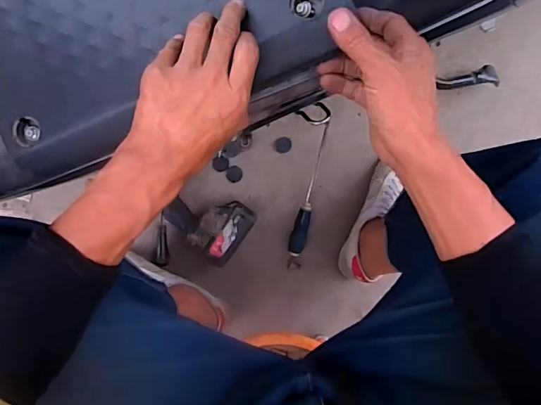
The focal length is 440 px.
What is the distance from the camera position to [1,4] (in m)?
0.44

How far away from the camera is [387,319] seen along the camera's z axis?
483 mm

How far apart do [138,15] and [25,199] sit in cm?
50.4

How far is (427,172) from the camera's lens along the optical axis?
0.35m

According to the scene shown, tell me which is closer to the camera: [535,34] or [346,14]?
[346,14]

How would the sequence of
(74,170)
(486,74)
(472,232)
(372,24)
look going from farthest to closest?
(486,74) → (74,170) → (372,24) → (472,232)

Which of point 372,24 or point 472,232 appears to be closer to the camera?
point 472,232

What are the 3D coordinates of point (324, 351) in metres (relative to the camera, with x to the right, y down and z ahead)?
(0.066, 0.182, 0.535)

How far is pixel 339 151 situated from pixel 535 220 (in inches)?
17.55

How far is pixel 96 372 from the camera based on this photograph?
413 mm

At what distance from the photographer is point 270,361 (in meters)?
0.47

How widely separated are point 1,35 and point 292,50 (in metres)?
0.30

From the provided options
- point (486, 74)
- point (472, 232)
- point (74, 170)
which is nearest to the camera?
point (472, 232)

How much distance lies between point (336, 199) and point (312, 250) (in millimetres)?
105

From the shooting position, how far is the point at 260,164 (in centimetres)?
81.3

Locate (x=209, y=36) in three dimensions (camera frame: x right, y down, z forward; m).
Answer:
(-0.052, -0.143, 0.377)

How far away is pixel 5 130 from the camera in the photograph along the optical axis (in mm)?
457

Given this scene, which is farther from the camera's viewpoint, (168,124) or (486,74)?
(486,74)

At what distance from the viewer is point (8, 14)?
0.44 meters

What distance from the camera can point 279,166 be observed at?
81.3cm

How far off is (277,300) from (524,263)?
0.51 meters

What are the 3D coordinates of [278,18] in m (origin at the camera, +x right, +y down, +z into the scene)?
(0.008, -0.173, 0.413)

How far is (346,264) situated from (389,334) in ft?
1.06
